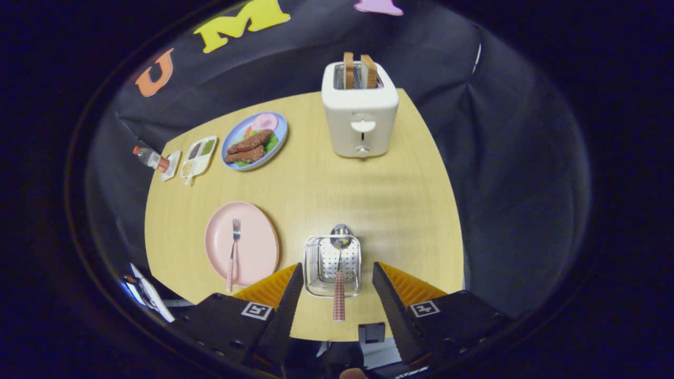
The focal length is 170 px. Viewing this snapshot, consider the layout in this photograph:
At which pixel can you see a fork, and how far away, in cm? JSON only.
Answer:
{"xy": [231, 268], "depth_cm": 26.2}

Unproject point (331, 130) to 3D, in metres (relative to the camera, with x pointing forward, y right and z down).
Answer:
(0.278, -0.018, -0.126)

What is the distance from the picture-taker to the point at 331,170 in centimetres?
36.3

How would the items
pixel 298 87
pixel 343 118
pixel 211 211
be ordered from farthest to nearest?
pixel 298 87
pixel 211 211
pixel 343 118

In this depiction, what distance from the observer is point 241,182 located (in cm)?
36.8

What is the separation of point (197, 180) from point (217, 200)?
14.8 cm

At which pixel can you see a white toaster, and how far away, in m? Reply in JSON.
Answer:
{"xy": [360, 112], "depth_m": 0.220}

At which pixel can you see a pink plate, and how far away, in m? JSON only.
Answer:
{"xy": [260, 247], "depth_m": 0.301}

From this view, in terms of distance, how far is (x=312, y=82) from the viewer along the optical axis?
0.499 metres

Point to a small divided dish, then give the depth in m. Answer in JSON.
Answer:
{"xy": [199, 157], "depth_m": 0.387}

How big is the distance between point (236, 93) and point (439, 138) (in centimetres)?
105.4

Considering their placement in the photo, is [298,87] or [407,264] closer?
[407,264]

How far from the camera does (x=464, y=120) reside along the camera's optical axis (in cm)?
56.2

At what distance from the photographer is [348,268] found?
0.267m

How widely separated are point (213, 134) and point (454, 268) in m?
0.831

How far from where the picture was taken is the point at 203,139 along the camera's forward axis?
0.414 metres

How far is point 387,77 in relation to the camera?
0.227 m

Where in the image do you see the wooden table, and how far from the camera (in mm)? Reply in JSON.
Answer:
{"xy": [368, 189], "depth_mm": 340}

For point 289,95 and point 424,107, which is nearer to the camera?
point 289,95

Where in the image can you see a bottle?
(151, 158)

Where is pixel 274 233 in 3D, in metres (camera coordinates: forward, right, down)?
(0.287, -0.125, 0.086)

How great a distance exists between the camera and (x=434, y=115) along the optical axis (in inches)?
26.51

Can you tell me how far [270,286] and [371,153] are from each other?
317 mm
